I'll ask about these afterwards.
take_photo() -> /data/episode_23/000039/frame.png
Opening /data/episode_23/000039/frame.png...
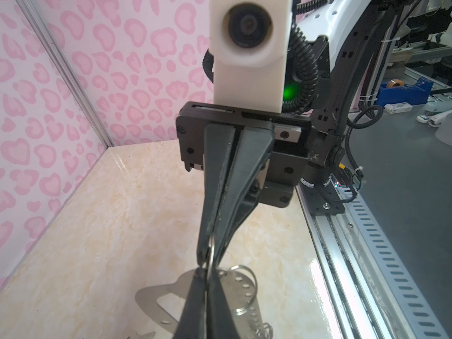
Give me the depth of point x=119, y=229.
18.7 inches
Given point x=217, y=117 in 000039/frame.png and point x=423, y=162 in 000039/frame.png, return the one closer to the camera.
point x=217, y=117 in 000039/frame.png
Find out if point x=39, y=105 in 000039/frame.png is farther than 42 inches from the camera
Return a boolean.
false
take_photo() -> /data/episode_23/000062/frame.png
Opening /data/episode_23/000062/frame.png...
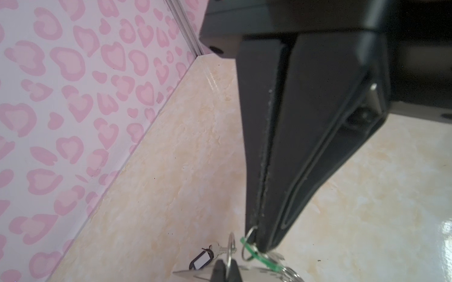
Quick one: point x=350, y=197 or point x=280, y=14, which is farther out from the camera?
point x=350, y=197
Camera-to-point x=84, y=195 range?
20.8 inches
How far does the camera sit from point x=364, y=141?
3.7 inches
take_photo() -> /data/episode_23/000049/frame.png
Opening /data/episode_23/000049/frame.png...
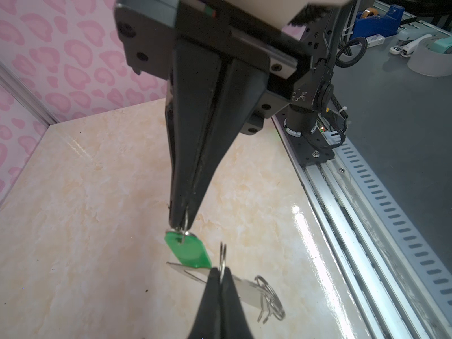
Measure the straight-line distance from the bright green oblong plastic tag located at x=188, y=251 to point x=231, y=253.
9.3 inches
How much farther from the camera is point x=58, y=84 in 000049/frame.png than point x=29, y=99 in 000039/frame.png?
3.4 inches
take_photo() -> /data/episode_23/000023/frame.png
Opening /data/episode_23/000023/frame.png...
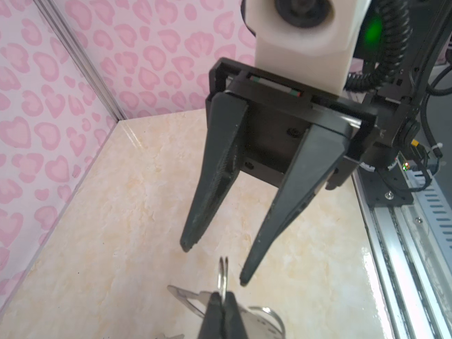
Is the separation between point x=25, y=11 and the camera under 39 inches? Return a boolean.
true
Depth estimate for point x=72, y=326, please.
16.3 inches
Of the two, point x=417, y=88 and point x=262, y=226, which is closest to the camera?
point x=262, y=226
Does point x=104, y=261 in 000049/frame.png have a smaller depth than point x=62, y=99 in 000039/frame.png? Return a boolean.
true
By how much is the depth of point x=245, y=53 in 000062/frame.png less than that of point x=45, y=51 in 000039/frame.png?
19.3 inches
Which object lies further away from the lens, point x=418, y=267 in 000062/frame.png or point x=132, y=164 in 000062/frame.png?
point x=132, y=164 in 000062/frame.png
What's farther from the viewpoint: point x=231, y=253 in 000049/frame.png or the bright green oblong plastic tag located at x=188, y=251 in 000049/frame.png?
point x=231, y=253 in 000049/frame.png
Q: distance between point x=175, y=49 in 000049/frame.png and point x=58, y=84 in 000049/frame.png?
29.8 inches
